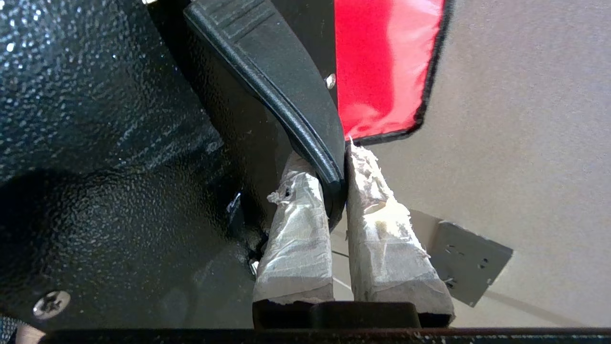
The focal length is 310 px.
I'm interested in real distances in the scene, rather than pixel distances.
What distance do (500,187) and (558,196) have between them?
0.051m

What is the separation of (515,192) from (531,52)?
0.154 meters

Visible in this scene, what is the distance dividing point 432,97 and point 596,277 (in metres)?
0.281

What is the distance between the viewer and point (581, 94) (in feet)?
0.808

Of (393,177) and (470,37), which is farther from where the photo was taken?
(393,177)

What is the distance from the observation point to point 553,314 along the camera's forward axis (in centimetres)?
41.8

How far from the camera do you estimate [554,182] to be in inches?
11.92

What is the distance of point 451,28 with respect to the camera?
0.268 metres

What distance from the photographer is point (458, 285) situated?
1.590 feet

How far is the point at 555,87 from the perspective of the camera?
0.253 metres

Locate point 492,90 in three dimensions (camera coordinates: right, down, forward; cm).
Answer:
(17.1, -7.7, 28.1)

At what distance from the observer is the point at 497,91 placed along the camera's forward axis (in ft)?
0.916

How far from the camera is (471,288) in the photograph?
1.555ft

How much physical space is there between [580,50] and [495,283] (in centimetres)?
33.8

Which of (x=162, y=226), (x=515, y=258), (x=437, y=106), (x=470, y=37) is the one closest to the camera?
(x=162, y=226)

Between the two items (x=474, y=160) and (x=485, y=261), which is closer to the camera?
(x=474, y=160)

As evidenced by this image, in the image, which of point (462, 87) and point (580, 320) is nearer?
point (462, 87)

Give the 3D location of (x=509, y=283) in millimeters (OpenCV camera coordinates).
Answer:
(283, 153, 426)

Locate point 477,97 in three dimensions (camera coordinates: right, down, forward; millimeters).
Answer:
(163, -73, 292)

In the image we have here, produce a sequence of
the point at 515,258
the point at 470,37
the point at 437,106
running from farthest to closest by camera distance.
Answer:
the point at 515,258 > the point at 437,106 > the point at 470,37

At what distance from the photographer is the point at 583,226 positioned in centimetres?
31.5

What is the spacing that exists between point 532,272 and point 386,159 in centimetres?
23.6

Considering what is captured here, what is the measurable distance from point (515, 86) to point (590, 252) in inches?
8.35
